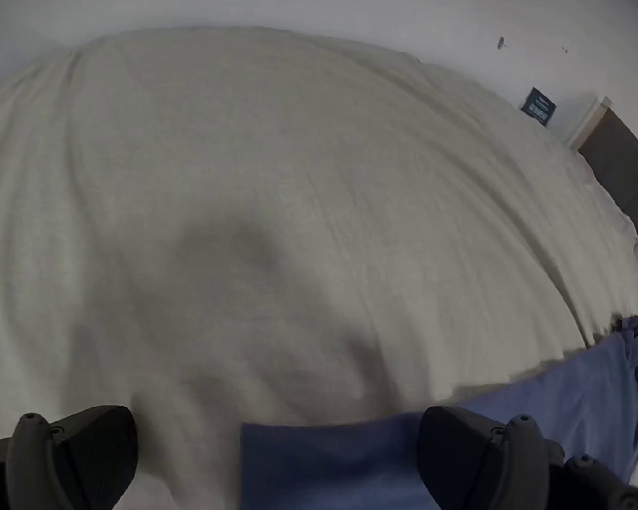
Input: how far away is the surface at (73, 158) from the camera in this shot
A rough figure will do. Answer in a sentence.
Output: From the viewpoint of this photo, the surface at (73, 158) is 13 cm away.
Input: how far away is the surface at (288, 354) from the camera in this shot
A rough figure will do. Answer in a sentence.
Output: From the viewpoint of this photo, the surface at (288, 354) is 10 cm away.
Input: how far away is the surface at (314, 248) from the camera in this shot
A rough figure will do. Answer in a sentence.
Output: From the viewpoint of this photo, the surface at (314, 248) is 13 cm away.
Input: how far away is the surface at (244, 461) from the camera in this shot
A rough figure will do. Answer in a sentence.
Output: From the viewpoint of this photo, the surface at (244, 461) is 8 cm away.
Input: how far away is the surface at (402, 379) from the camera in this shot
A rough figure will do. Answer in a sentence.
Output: From the viewpoint of this photo, the surface at (402, 379) is 11 cm away.
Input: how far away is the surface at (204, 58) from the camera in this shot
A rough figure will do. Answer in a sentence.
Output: From the viewpoint of this photo, the surface at (204, 58) is 26 cm away.
